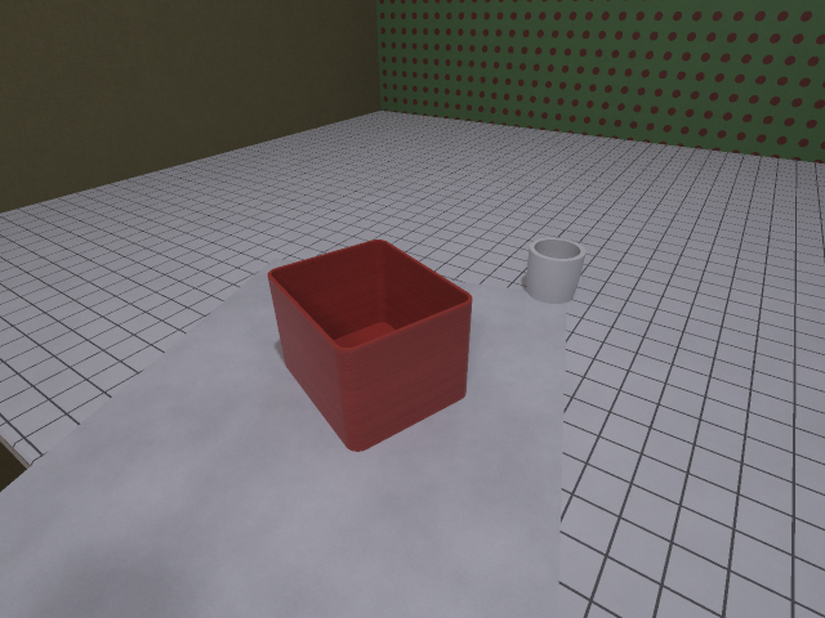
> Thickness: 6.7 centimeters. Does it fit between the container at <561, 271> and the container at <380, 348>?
yes
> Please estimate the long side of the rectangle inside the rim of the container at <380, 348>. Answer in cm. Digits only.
11.3
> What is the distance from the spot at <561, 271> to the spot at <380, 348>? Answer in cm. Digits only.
22.5
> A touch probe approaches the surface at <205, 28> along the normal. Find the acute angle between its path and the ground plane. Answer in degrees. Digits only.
0
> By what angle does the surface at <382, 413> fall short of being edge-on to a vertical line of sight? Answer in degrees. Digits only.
0
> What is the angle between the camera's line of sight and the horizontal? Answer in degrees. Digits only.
33
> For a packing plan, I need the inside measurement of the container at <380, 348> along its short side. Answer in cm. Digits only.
9.3
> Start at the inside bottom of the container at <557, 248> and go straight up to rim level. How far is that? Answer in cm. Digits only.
3.8
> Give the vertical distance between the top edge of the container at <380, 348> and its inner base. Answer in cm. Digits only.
7.9
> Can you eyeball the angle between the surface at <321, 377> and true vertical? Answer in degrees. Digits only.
0
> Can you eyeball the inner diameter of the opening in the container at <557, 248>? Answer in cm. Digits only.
4.2
